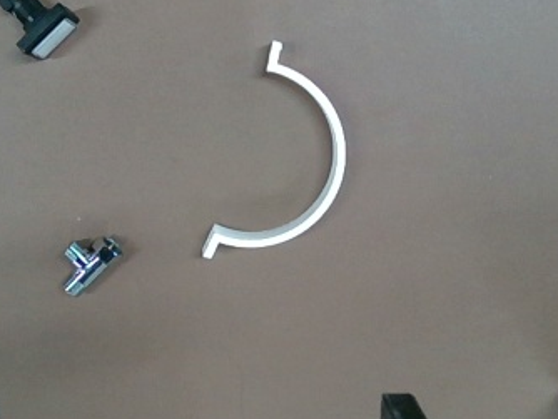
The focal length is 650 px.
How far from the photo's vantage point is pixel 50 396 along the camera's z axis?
0.60 metres

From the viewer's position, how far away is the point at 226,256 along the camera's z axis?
0.59 m

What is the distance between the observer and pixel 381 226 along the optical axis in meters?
0.59

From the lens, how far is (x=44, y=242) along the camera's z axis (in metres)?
0.57

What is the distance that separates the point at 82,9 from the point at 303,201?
0.834 feet

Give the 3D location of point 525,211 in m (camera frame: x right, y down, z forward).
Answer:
(0.221, 0.001, 0.599)

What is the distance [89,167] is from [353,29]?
10.25 inches

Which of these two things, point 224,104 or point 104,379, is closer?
point 224,104

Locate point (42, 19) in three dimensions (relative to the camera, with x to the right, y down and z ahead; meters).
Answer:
(-0.197, -0.158, 0.517)

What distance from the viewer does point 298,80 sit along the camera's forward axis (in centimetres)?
54.8

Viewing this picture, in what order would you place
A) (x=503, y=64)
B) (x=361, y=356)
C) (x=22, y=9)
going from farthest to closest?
1. (x=361, y=356)
2. (x=503, y=64)
3. (x=22, y=9)

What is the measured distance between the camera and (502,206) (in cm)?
59.6

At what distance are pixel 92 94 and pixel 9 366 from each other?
0.26 metres

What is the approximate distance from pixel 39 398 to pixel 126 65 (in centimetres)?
31.7

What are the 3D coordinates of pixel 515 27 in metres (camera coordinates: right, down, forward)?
(0.205, -0.159, 0.567)

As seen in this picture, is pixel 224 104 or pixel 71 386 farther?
pixel 71 386

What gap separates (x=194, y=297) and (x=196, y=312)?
0.047 ft

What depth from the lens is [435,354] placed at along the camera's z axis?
2.030 ft

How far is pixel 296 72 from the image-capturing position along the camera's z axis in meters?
0.55

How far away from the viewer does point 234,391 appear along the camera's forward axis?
61.1 centimetres

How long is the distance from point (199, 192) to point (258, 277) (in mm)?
94

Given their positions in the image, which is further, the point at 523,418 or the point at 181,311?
the point at 523,418

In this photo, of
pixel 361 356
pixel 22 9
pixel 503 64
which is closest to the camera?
pixel 22 9
